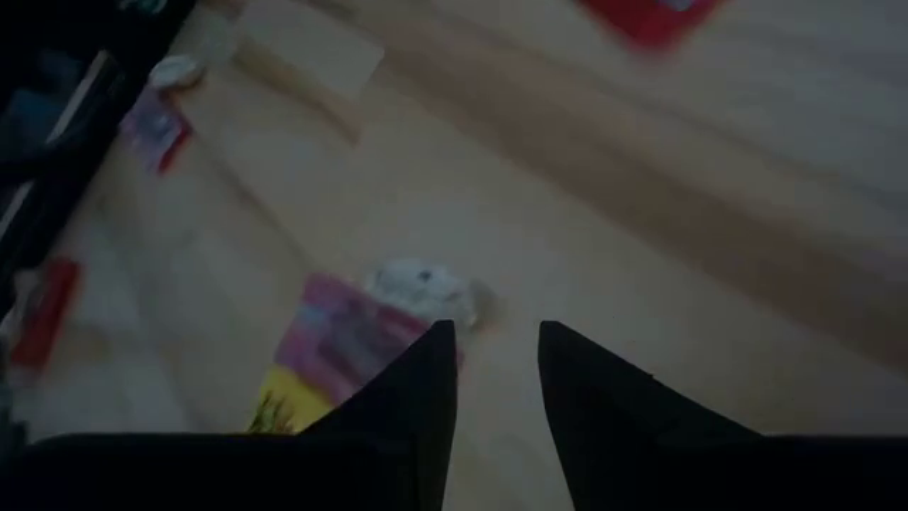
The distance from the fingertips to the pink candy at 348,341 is 6.0in.
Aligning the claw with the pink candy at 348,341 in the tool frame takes 2.7in left and 2.8in down.
